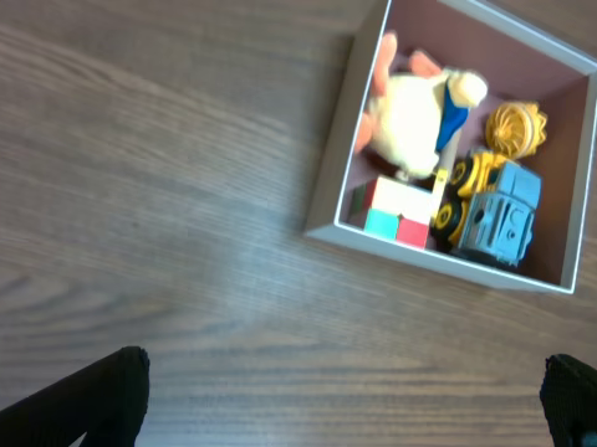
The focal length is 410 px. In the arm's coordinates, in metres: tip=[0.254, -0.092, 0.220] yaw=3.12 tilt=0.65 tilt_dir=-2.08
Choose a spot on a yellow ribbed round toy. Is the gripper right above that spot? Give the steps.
Yellow ribbed round toy: pixel (516, 122)
Spot straight below the gripper: (247, 298)
Error right in the image: about 0.221 m
Error up in the image: about 0.153 m
Image right, in the arm's axes = (cos(yaw), sin(yaw)) = (cos(3.12), sin(3.12)) = (-1.000, 0.022)
Image up, in the arm's axes = (-sin(yaw), cos(yaw)) = (-0.022, -1.000)
Move = error right * image right + error up * image up = 0.221 * (-1.000, 0.022) + 0.153 * (-0.022, -1.000) = (-0.224, -0.148) m
New position = tip + move = (0.254, -0.092) + (-0.224, -0.148) = (0.030, -0.240) m
Length of the move = sqrt((-0.224)^2 + (-0.148)^2) = 0.268 m
Lined up (within 0.02 m)? 0.268 >= 0.02, so no
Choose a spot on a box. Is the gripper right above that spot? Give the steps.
Box: pixel (469, 35)
Spot straight below the gripper: (247, 298)
Error right in the image: about 0.159 m
Error up in the image: about 0.210 m
Image right, in the arm's axes = (cos(yaw), sin(yaw)) = (cos(3.12), sin(3.12)) = (-1.000, 0.022)
Image up, in the arm's axes = (-sin(yaw), cos(yaw)) = (-0.022, -1.000)
Move = error right * image right + error up * image up = 0.159 * (-1.000, 0.022) + 0.210 * (-0.022, -1.000) = (-0.164, -0.207) m
New position = tip + move = (0.254, -0.092) + (-0.164, -0.207) = (0.090, -0.299) m
Length of the move = sqrt((-0.164)^2 + (-0.207)^2) = 0.264 m
Lined up (within 0.02 m)? 0.264 >= 0.02, so no
